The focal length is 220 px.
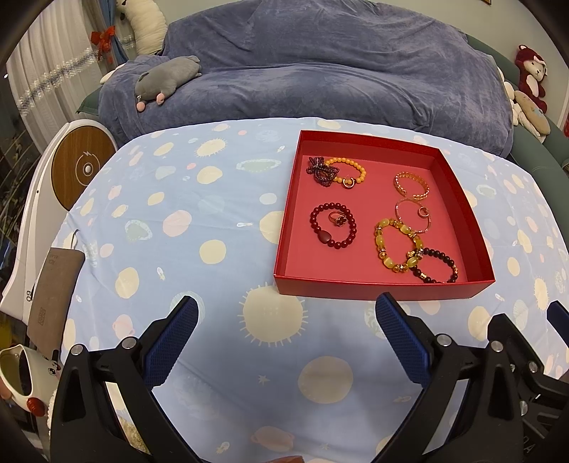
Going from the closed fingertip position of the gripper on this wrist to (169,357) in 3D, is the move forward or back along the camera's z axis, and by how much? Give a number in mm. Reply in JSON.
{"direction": "back", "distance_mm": 64}

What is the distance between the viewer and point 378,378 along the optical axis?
0.160 m

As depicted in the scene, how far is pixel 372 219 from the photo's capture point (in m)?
0.266

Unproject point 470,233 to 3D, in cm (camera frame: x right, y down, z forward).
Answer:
(23.3, 0.2, 20.3)

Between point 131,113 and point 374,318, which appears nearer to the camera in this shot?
point 374,318

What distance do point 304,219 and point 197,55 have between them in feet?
4.728

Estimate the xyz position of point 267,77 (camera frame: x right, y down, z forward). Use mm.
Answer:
(-78, -687, 804)

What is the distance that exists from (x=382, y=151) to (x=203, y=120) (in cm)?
79.2

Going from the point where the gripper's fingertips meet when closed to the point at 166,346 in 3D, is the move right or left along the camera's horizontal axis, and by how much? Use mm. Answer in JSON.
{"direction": "left", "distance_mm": 45}

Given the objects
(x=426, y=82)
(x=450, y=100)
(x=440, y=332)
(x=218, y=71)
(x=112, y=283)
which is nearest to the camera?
(x=440, y=332)

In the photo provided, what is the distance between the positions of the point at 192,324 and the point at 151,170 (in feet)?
1.316

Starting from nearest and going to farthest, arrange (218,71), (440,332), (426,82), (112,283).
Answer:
(440,332), (112,283), (426,82), (218,71)

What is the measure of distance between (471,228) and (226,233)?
0.315 meters

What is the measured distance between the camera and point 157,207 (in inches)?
12.18

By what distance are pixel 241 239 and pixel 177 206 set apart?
5.01 inches

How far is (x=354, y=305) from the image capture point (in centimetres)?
20.7

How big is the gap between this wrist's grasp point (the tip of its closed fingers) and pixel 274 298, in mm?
94

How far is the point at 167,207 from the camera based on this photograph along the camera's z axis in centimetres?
30.7

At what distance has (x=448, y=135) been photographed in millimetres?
699

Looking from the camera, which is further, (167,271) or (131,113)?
(131,113)

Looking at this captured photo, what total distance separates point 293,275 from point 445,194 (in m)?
0.265

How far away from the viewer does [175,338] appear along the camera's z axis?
7.3 cm

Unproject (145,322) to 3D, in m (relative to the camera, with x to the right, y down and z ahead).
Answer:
(-0.162, 0.105, 0.202)

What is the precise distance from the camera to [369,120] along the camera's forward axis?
75.3 centimetres

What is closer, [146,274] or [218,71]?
[146,274]

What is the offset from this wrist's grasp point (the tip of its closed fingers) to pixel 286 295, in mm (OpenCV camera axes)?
(1, 30, 88)

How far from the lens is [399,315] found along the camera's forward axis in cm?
8.0
